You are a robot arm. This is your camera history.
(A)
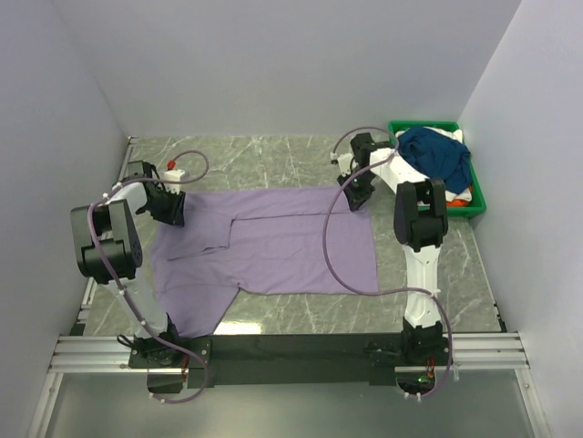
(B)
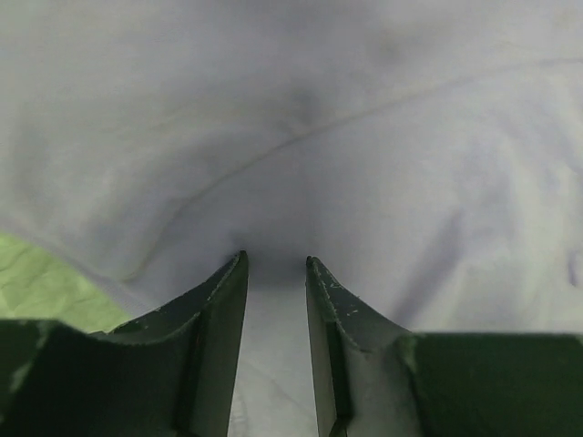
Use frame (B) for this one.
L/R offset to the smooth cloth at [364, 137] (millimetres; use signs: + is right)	36
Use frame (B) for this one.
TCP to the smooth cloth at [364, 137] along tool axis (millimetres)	38
